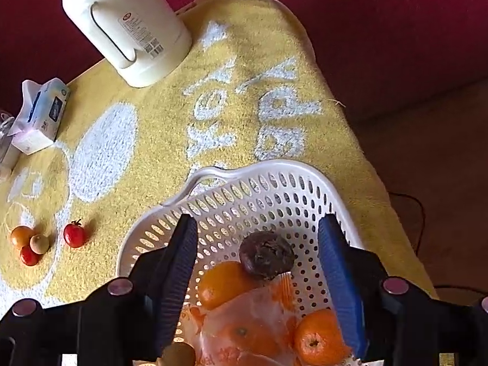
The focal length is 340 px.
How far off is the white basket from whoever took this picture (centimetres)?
24 centimetres
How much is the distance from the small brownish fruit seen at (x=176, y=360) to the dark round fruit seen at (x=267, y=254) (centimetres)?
10 centimetres
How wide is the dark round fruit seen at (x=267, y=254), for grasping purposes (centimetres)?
4 centimetres
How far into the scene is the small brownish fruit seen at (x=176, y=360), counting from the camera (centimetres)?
19 centimetres
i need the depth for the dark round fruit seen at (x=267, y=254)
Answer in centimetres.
22 centimetres
